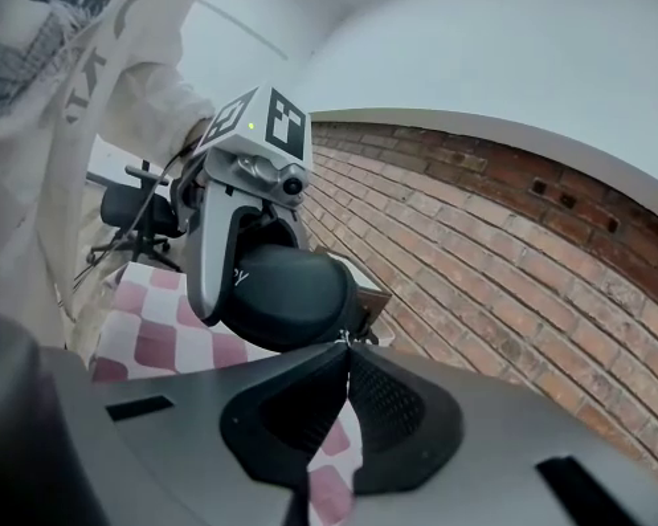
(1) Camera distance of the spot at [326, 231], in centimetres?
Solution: The camera is 85.7 centimetres from the spot at [326, 231].
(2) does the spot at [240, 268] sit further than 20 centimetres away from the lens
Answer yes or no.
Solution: No.
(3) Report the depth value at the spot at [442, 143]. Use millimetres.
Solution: About 514 millimetres from the camera.
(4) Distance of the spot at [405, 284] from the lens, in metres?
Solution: About 0.532 metres from the camera.
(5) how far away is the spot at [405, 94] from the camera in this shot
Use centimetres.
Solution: Looks like 49.0 centimetres.
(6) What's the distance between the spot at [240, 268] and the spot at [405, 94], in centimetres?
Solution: My estimate is 71.9 centimetres.
